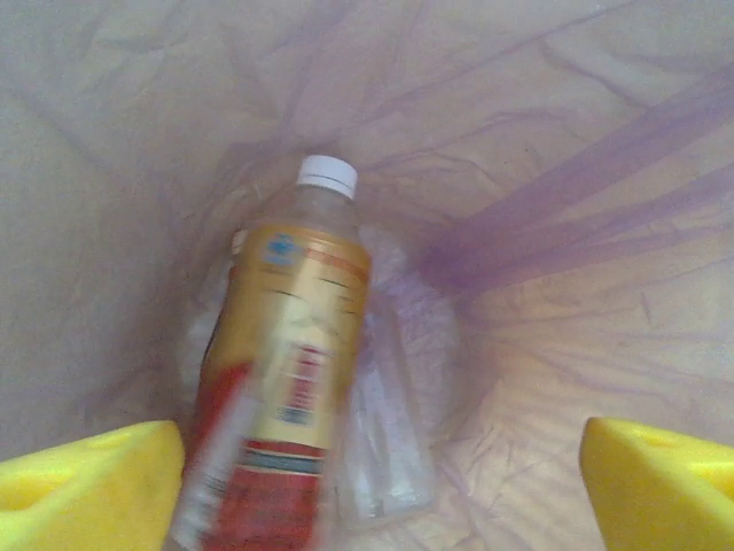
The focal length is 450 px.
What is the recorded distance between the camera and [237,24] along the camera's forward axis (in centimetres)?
13.3

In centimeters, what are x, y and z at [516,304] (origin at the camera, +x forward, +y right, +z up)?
(26.0, 8.3, -1.6)

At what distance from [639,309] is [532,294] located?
2.69 inches

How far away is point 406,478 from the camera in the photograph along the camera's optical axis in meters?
0.339

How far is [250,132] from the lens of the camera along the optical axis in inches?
7.55

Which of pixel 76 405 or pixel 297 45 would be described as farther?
pixel 76 405

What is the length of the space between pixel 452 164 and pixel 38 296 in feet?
0.587

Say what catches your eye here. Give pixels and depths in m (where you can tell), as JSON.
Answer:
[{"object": "clear bottle", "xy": [384, 442]}, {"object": "lined bin", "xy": [551, 172], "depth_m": 0.183}, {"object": "yellow-red bottle", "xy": [286, 367]}]

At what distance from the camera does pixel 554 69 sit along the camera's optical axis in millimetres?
143

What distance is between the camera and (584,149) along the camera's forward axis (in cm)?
16.2

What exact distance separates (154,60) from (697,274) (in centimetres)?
18.7

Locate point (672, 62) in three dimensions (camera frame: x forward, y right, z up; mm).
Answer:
(121, 81, 58)

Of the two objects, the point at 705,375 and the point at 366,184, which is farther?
the point at 366,184

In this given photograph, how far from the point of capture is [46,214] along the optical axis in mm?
145

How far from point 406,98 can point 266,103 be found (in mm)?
55

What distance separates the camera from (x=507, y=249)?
0.245 m

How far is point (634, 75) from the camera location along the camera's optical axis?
0.129 m
